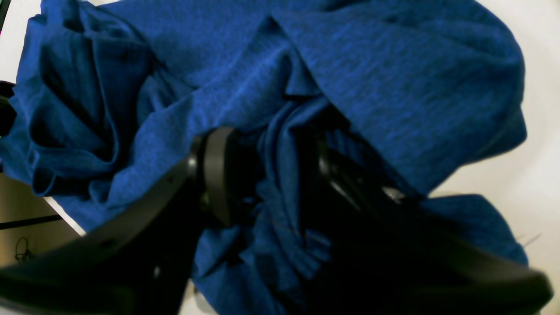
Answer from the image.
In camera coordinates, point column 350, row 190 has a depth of 75 mm.
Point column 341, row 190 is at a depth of 76 mm.
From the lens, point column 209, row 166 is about 82 mm away.
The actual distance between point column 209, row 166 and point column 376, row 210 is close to 54 mm.
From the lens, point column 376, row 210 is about 66 mm away.
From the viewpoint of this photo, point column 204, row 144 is 86 mm away.
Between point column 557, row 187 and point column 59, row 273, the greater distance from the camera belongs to point column 557, row 187.
